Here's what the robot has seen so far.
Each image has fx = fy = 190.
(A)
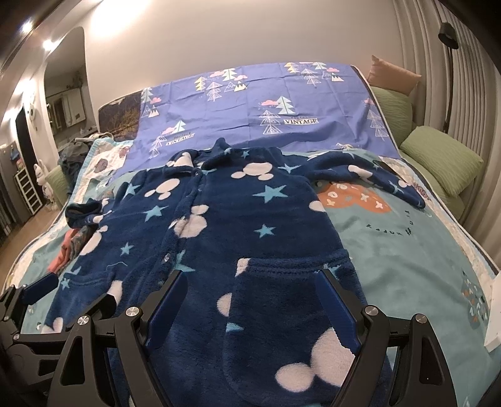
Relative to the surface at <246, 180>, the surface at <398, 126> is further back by 47.7 centimetres.
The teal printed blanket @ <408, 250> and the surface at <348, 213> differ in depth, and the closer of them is the teal printed blanket @ <408, 250>.
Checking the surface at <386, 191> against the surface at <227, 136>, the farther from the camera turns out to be the surface at <227, 136>.
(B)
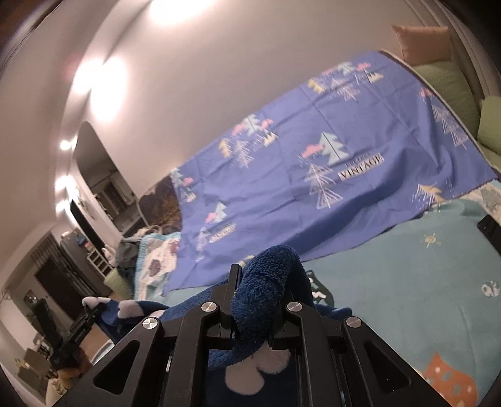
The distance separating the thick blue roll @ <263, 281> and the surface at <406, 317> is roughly 23.8 centimetres.
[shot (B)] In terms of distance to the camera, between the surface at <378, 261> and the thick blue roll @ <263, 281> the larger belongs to the surface at <378, 261>.
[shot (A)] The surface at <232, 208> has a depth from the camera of 29.7 centimetres.
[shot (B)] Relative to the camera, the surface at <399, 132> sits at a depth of 47.1 centimetres.
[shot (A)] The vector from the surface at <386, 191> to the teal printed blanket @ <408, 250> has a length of 20.3 centimetres.
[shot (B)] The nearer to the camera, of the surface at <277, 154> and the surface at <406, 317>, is the surface at <406, 317>.
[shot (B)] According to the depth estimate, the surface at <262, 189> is 75.5 centimetres from the camera.
